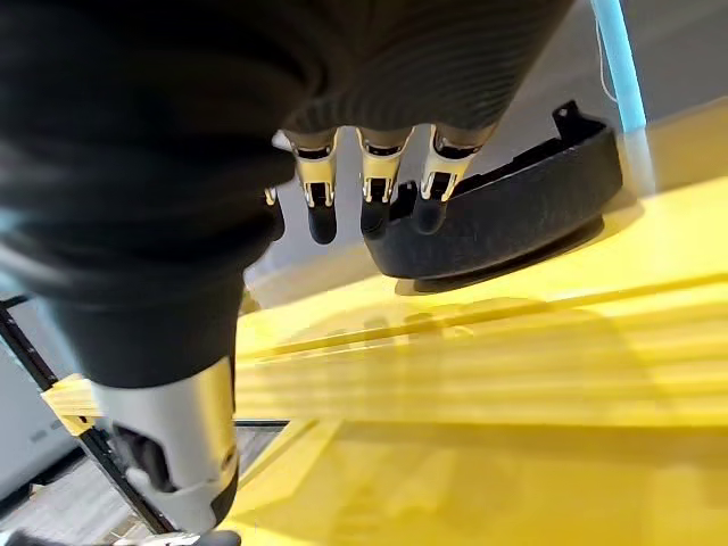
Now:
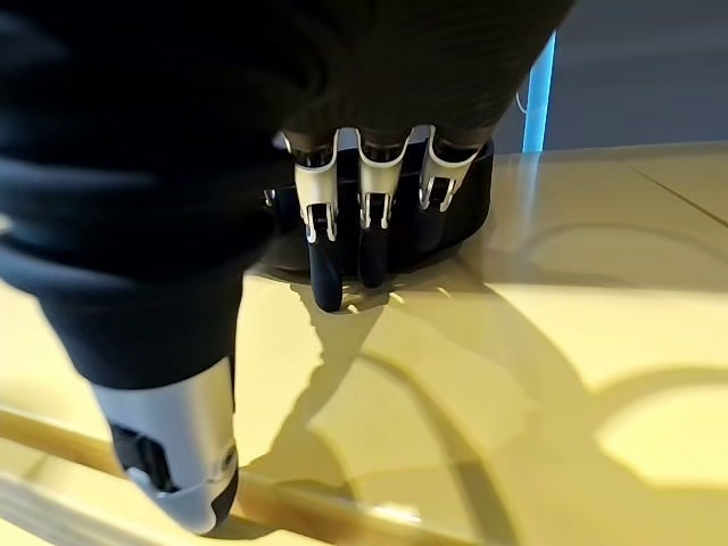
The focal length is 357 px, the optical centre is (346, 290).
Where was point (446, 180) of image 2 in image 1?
on the gripper
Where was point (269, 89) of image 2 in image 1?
on the gripper
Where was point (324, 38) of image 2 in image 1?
on the gripper
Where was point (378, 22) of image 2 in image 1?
on the gripper
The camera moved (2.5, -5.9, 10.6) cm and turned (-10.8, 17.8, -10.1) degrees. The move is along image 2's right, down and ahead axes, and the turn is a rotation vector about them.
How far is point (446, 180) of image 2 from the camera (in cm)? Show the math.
In image 1: it moves with the camera, so can't triangulate
Depth ≈ 14.0 cm
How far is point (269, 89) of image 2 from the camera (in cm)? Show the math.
In image 1: it moves with the camera, so can't triangulate
Depth ≈ 5.0 cm
